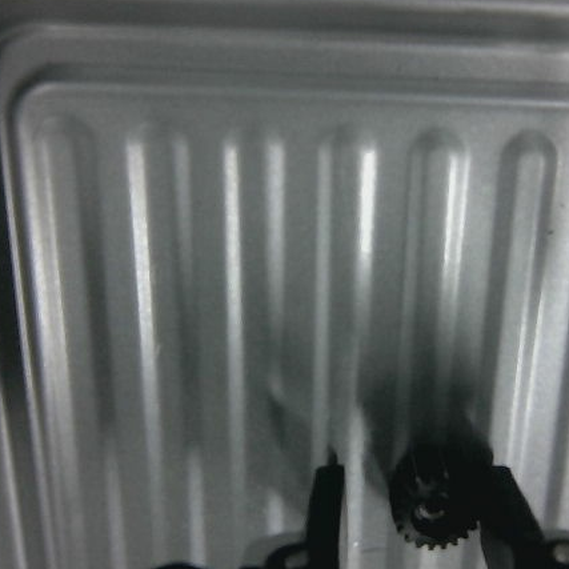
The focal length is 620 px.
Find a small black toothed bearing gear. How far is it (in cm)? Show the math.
Pixel: (433, 480)
Opposite edges: (427, 446), (437, 545)
Size in the image = sqrt((437 - 427)^2 + (545 - 446)^2) = 100 px
True size ≈ 2.3 cm
Depth = focal length * true size / size in the image = 620 * 2.3 / 100 = 14.3 cm
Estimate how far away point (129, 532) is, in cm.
15.8
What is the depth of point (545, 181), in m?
0.139
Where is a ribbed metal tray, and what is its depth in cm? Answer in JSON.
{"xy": [267, 224], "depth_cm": 13.9}
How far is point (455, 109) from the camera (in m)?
0.134
